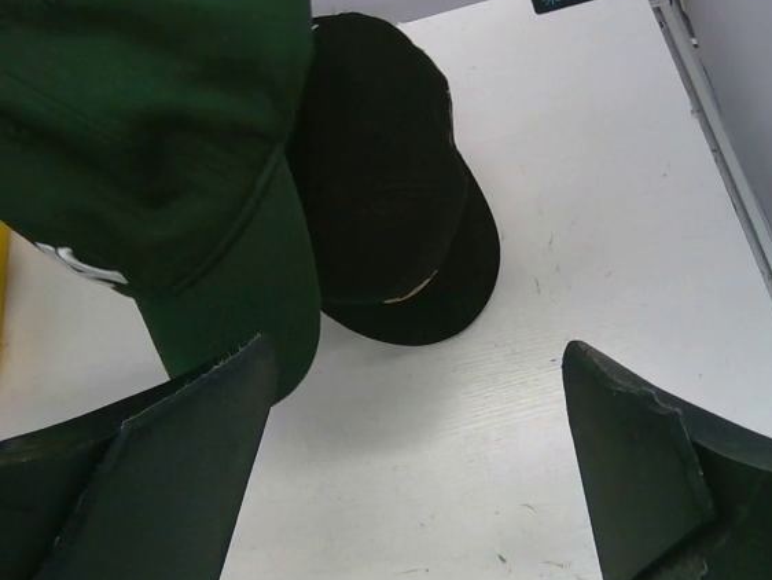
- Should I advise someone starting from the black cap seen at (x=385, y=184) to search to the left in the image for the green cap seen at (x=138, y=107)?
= yes
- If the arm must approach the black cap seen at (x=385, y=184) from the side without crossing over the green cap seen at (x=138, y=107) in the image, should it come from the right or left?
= right
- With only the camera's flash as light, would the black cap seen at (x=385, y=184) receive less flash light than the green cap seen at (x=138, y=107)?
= yes
